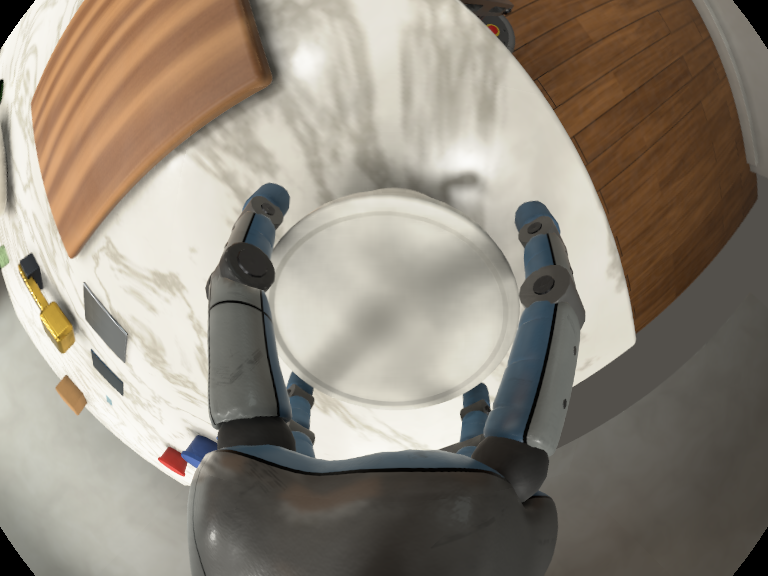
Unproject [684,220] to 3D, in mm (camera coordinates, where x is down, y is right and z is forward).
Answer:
(-398, 1773, 858)

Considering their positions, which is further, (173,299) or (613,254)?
(173,299)

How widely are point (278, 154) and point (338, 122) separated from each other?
4.1cm

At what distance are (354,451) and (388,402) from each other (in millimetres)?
246

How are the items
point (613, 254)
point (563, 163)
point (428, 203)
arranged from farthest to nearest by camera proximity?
point (613, 254)
point (563, 163)
point (428, 203)

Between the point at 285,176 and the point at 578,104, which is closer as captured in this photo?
the point at 285,176

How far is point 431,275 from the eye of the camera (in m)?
0.094

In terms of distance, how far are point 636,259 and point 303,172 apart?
169.1 cm

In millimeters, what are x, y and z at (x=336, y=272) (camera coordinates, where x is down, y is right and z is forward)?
(-6, -17, 96)

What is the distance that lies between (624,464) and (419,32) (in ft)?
10.093

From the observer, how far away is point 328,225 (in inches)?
3.40

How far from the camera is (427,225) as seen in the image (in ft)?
0.278

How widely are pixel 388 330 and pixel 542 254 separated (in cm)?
6.4

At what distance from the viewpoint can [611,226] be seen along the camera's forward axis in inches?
38.49

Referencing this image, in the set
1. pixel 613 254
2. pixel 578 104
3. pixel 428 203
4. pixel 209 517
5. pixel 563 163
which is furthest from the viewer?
pixel 578 104

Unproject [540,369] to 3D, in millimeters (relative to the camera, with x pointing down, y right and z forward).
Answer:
(16, 30, 45)

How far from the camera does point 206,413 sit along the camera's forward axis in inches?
12.61

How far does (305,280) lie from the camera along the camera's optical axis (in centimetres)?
9.9

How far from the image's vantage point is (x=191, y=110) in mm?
110

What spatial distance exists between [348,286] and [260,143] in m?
0.114

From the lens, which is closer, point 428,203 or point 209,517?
point 209,517

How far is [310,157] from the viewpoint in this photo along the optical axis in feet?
0.466

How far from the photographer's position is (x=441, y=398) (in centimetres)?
12.6
